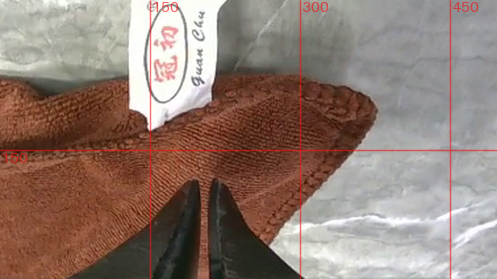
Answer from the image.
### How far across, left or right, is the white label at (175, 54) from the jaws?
Left: 0.007 m

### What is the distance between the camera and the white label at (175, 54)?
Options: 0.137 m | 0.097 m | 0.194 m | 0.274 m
0.137 m

